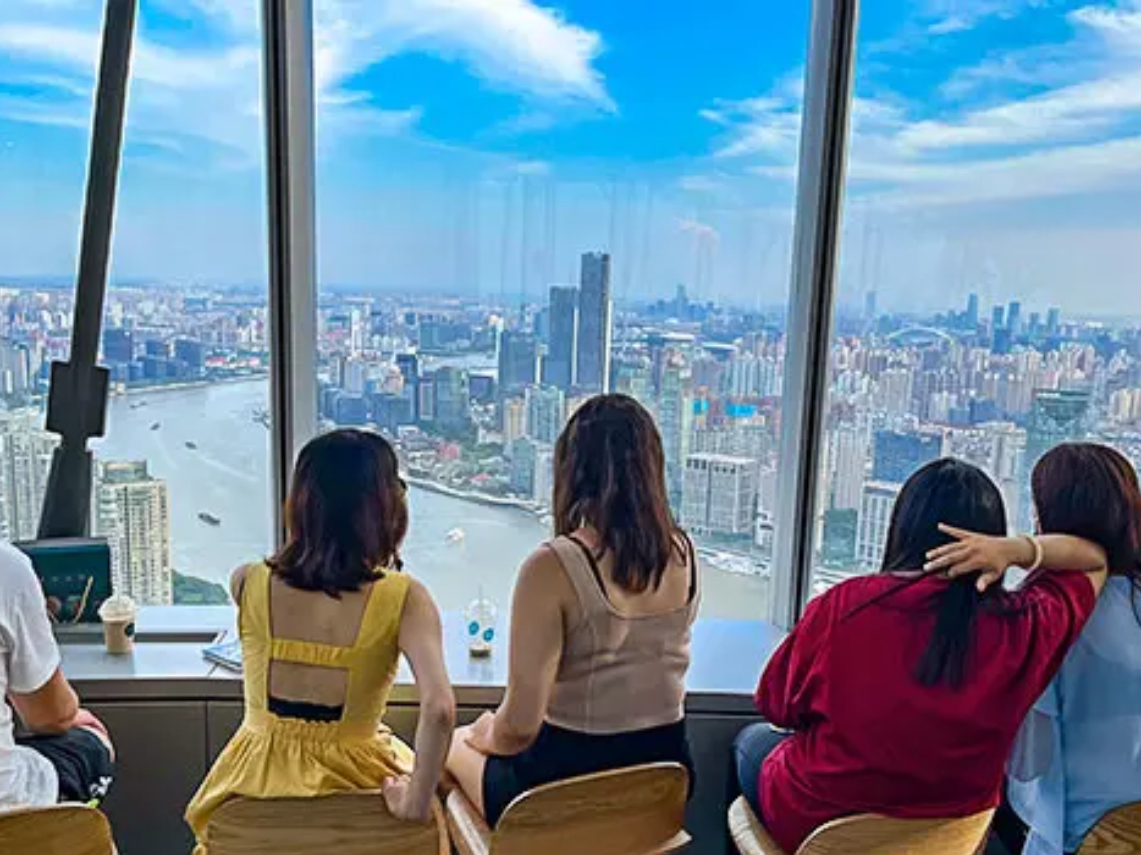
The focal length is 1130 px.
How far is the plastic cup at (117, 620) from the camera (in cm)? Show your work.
Endpoints: (114, 594), (125, 654)
Actual span ≈ 12.9 cm
Apparent span = sqrt((125 - 114)^2 + (654 - 594)^2) = 61 px
Depth = focal length * actual span / apparent span = 1130 * 12.9 / 61 = 239.0 cm
